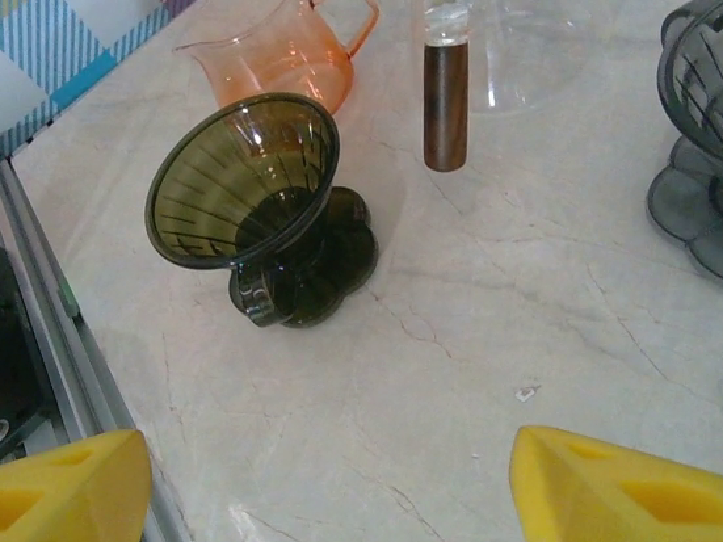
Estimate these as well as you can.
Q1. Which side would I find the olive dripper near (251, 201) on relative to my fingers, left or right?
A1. Left

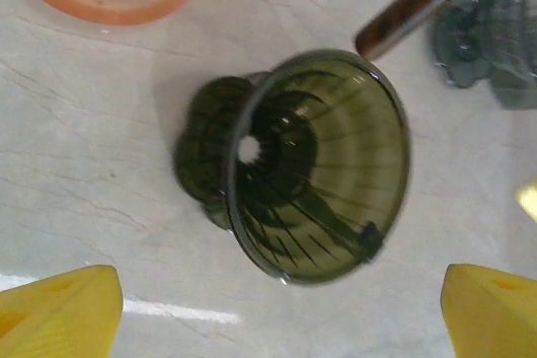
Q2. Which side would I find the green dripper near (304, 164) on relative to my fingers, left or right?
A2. Right

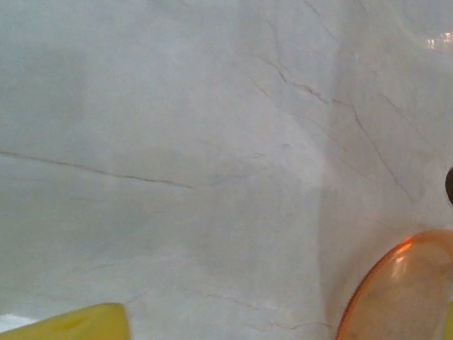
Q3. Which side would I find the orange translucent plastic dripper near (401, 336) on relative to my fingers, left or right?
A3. Right

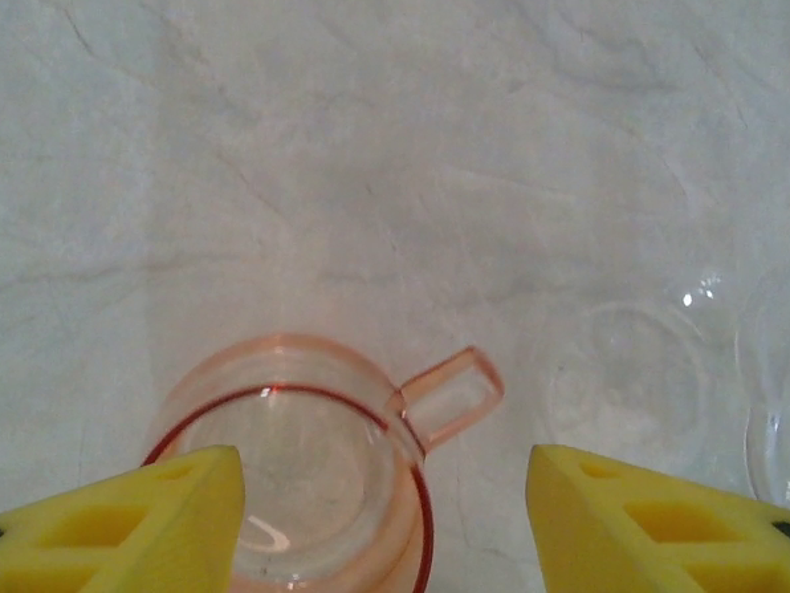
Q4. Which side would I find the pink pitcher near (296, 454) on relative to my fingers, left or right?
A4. Left

